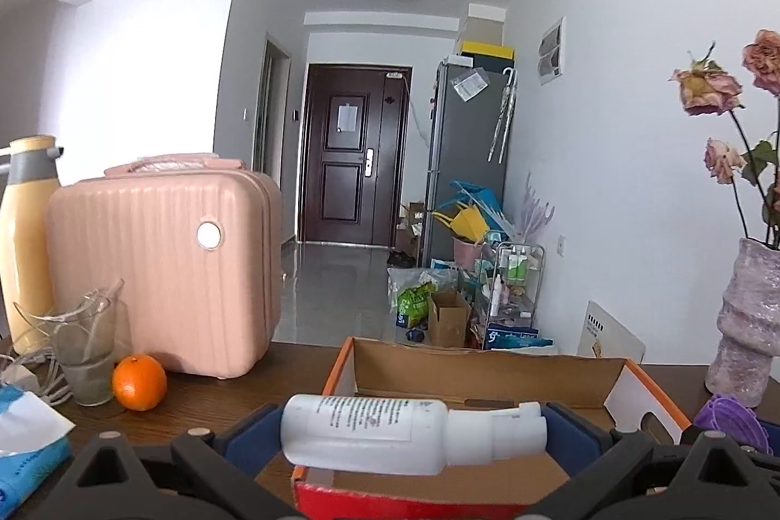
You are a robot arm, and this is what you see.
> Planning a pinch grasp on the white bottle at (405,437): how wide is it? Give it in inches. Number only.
1.0
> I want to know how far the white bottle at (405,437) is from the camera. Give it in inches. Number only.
5.1
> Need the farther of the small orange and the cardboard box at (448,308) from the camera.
cardboard box
